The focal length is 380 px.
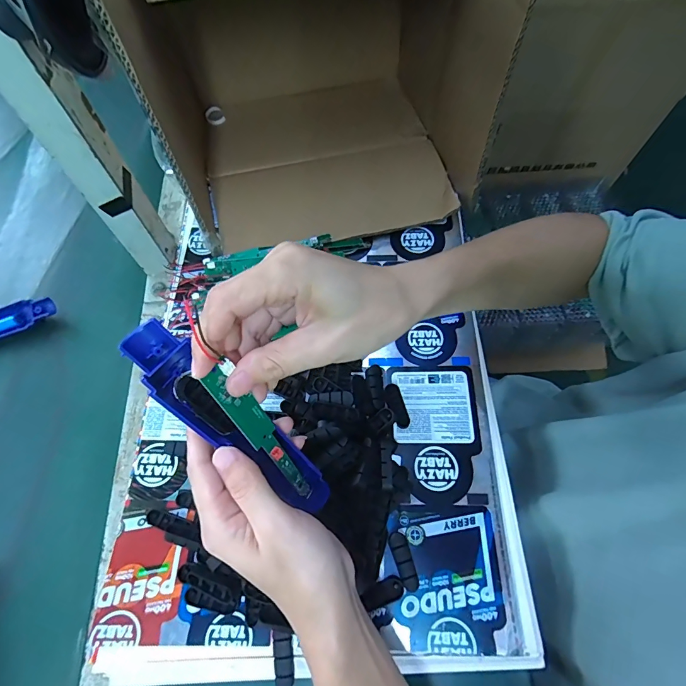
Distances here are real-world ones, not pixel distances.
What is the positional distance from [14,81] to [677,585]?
591 millimetres

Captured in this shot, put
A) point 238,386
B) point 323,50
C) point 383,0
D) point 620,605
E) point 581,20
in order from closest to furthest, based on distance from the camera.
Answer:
point 238,386, point 620,605, point 383,0, point 323,50, point 581,20

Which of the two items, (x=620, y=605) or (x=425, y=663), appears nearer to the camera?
(x=620, y=605)

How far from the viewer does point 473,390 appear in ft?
1.376

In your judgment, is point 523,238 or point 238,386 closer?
point 238,386

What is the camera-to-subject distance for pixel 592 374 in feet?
3.224

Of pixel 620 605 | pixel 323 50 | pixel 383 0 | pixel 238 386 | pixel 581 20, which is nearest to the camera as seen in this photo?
pixel 238 386

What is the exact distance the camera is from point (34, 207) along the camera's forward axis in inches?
21.92

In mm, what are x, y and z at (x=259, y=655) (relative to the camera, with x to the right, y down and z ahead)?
(-72, 268, 327)

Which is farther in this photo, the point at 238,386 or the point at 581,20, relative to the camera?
the point at 581,20

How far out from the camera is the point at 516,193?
1.000 meters

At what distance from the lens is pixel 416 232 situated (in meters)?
0.509

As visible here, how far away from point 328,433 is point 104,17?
35.2 cm

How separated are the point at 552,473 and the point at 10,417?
0.630 metres

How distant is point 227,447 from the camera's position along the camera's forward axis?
238 millimetres

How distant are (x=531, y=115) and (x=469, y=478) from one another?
35.63 inches

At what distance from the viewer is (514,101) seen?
2.796ft

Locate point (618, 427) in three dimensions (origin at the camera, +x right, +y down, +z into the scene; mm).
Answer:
(232, 71, 321)

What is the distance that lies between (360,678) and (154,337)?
231 mm

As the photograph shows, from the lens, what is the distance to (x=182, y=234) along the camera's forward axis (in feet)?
1.715

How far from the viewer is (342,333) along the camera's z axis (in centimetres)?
21.3

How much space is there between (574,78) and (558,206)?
29.5 cm

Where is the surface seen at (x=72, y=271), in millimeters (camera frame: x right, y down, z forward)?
(-361, -96, 510)
